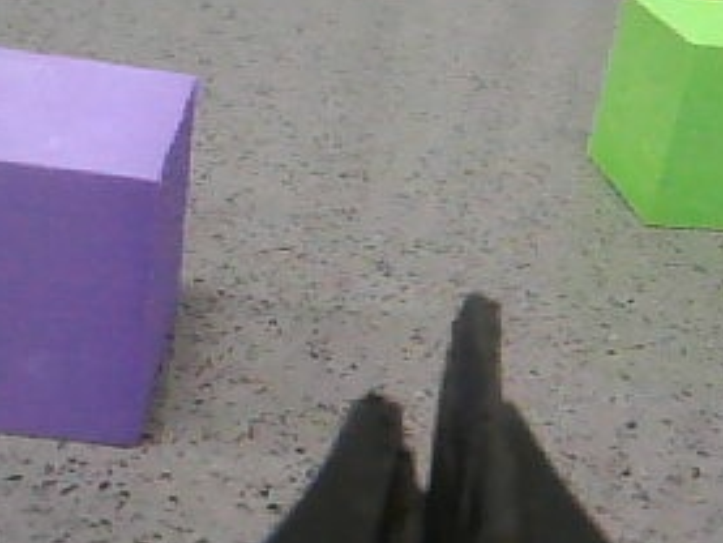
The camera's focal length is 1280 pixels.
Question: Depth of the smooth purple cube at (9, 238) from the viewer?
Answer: 0.245 m

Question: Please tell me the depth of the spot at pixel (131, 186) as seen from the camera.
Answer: 0.241 m

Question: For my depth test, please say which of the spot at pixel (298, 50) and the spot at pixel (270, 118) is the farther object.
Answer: the spot at pixel (298, 50)

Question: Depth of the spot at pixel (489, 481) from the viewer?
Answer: 0.102 m

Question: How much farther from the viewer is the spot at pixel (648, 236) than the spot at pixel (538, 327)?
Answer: 0.062 m

